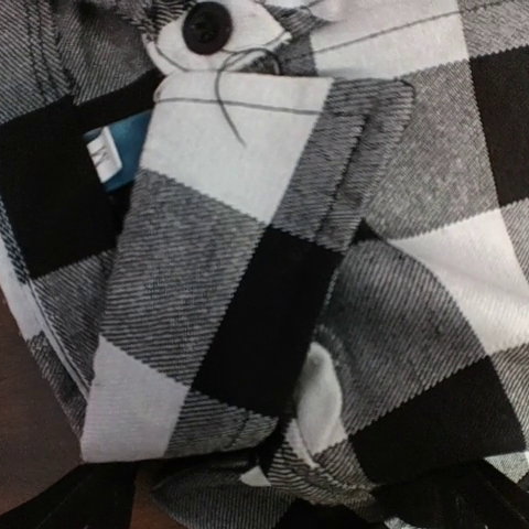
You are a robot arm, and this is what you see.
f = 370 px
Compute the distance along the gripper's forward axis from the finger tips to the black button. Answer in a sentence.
The forward offset of the black button from the gripper's fingertips along the gripper's axis is 0.016 m.
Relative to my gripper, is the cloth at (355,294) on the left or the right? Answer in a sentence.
To center on the cloth, the arm must translate right.
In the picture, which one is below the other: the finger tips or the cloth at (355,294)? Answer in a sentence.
The finger tips appear below the cloth at (355,294) in the picture.
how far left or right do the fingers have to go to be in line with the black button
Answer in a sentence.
The left/right displacement of the black button relative to the tool tip is 0.016 m left.
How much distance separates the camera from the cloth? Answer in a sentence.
Along the camera's viewing axis, the cloth is 0.073 m out.
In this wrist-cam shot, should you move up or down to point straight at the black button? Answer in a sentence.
Per the wrist feed, pointing the jaws at the black button needs a move up.
